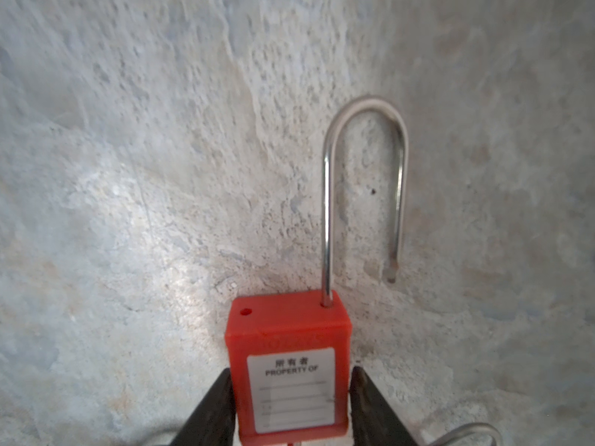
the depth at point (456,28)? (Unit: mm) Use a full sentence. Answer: Along the camera's viewing axis, point (456,28) is 78 millimetres out.
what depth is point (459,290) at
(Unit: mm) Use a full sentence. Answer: Point (459,290) is at a depth of 101 millimetres.
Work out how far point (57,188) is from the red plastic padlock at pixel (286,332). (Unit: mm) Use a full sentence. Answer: The estimated distance from the red plastic padlock at pixel (286,332) to point (57,188) is 81 millimetres.
